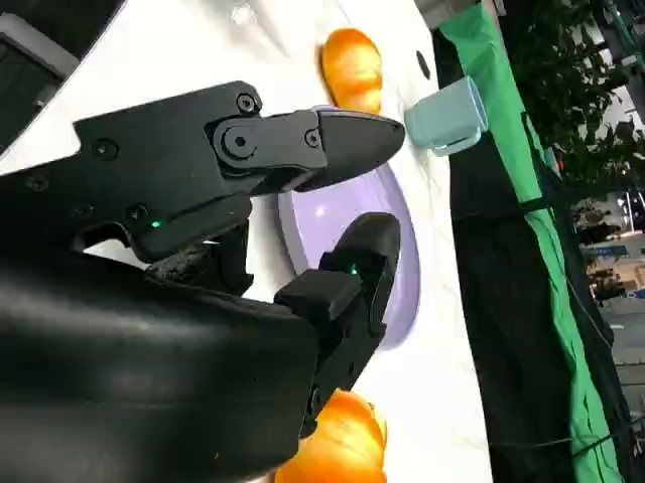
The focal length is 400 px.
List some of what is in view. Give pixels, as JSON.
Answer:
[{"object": "plate", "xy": [405, 286]}]

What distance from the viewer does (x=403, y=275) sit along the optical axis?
36.5 centimetres

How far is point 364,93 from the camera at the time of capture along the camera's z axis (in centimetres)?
35.7

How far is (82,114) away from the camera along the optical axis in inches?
6.50
